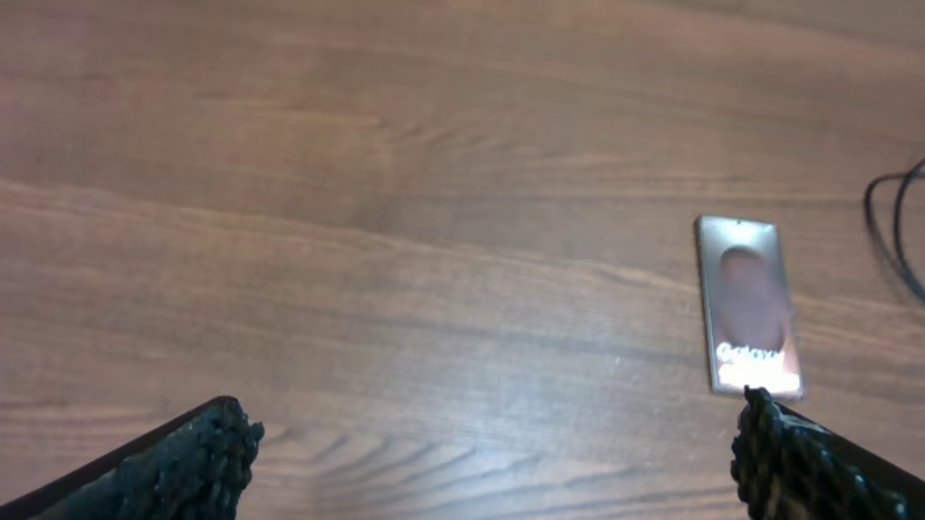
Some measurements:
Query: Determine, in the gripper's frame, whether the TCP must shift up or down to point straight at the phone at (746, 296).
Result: down
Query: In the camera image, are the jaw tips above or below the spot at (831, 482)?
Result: above
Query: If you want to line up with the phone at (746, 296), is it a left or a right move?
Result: right
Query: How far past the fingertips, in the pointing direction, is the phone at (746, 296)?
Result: 320 mm
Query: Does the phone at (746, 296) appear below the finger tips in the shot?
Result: no
